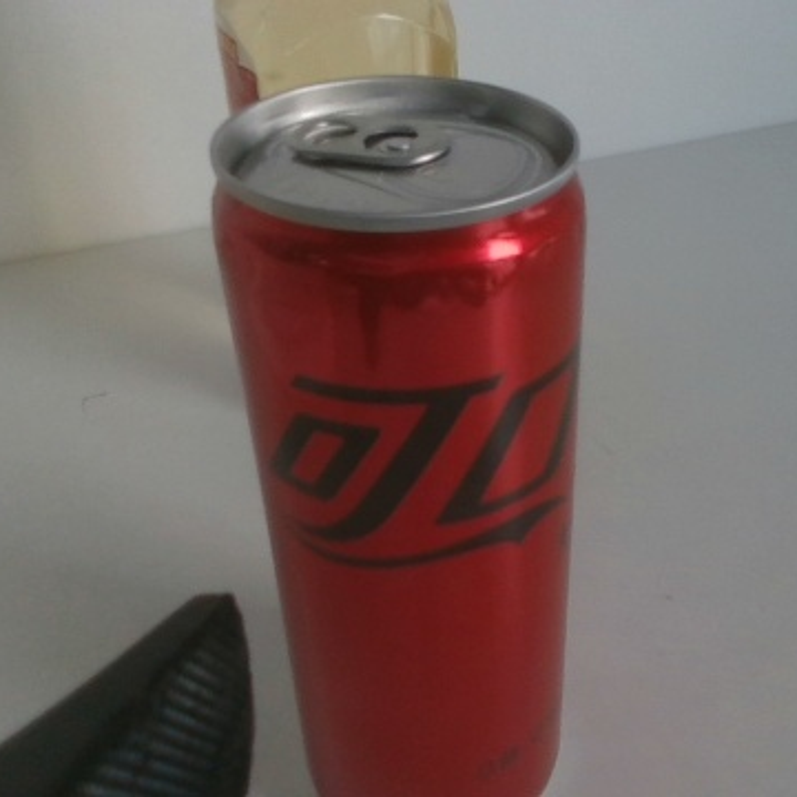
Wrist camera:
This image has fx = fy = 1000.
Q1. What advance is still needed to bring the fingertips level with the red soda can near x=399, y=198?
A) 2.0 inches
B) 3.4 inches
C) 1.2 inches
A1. C) 1.2 inches

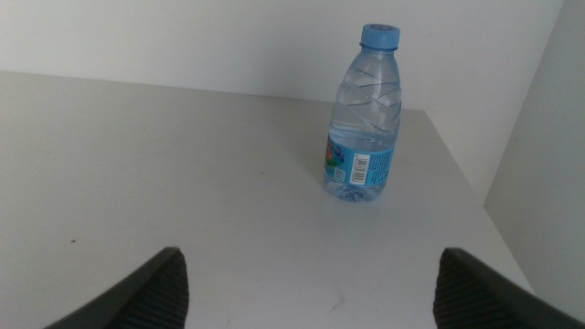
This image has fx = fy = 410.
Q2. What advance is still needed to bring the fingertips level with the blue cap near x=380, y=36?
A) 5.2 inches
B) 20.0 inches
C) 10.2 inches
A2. C) 10.2 inches

